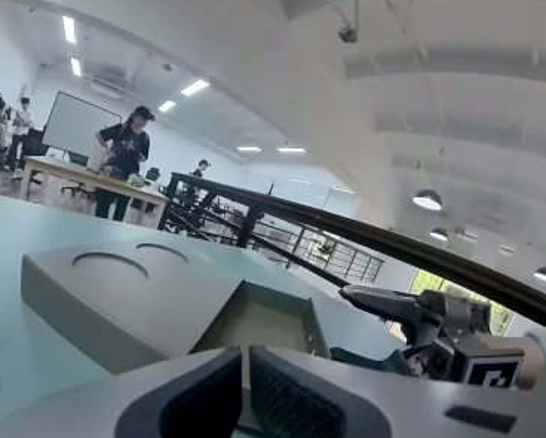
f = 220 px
Comparing how far the drawer seen at (263,324) and the surface at (350,97) are from the camera, the nearer is the drawer seen at (263,324).
Looking through the camera, the surface at (37,316) is about 12.6 centimetres away.
Compared with the surface at (134,330), the surface at (238,60) is farther from the lens by 227.4 centimetres.
